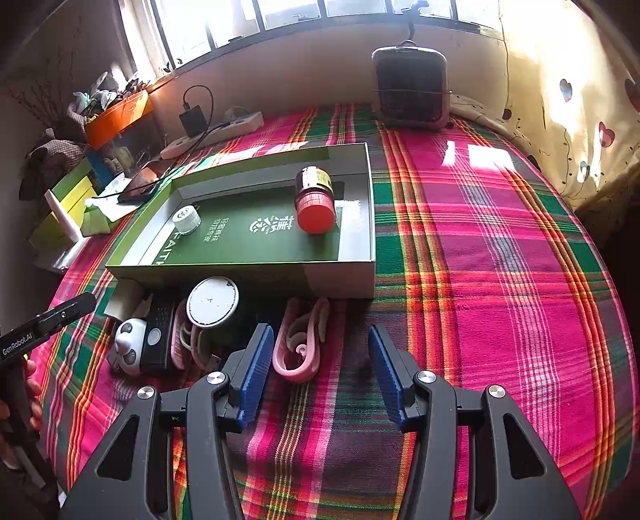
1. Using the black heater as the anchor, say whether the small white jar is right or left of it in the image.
left
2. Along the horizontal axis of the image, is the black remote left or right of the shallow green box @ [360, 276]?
left
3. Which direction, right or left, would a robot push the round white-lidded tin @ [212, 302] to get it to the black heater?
right
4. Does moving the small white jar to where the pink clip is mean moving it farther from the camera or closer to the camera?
closer
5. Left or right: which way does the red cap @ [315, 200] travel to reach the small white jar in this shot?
left
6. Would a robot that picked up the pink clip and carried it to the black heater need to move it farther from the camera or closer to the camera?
farther
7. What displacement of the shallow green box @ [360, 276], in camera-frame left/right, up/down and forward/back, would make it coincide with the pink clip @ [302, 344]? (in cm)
left: 3.1cm, down: 3.7cm, back: 0.3cm
